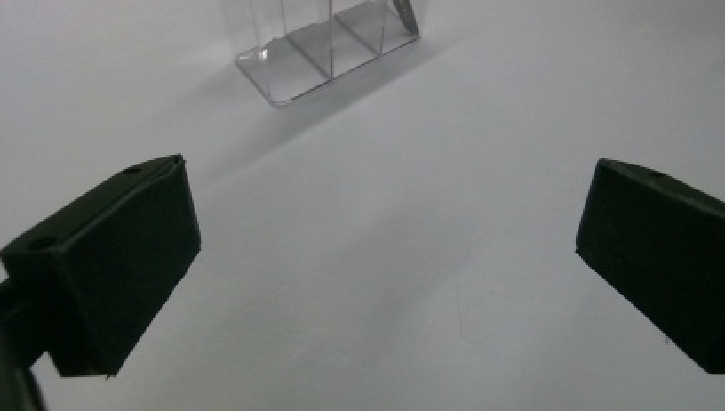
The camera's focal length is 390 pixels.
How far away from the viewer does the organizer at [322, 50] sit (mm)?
230 millimeters.
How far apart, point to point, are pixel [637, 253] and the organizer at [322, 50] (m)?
0.201 meters.
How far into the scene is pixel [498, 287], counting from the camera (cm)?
19.0 centimeters.
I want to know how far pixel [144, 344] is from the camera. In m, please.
0.169 meters.
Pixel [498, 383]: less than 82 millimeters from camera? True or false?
False.
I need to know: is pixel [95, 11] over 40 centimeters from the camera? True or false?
False.
